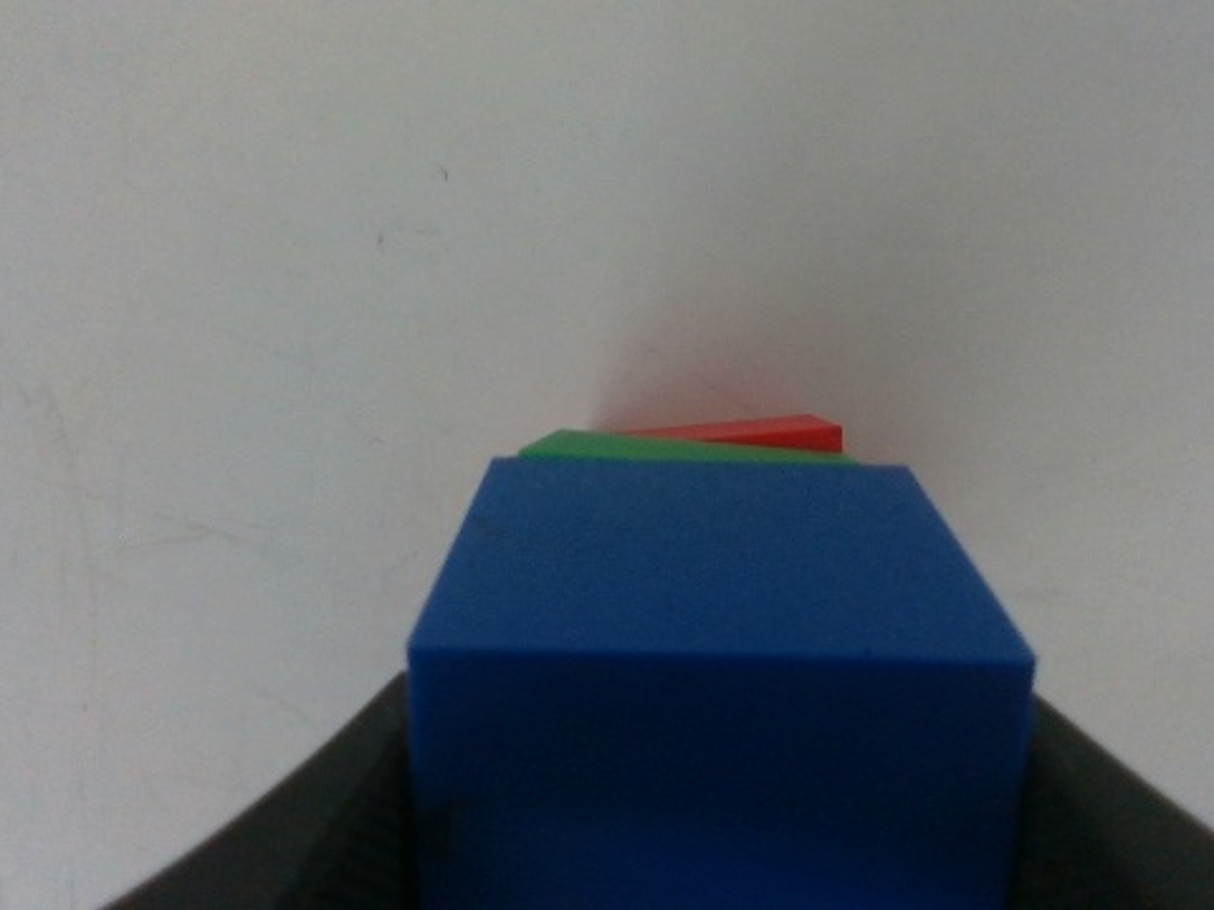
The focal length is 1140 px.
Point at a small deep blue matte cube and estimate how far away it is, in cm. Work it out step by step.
Position in the image: (724, 666)
Endpoints: (410, 683), (1030, 683)
Apparent size = 1030 − 410 = 620 px
True size ≈ 5.2 cm
Distance = focal length × true size / apparent size = 1140 × 5.2 / 620 = 9.6 cm
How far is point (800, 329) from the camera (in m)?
0.24
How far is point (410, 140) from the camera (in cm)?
23.9
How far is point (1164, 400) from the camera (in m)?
0.24
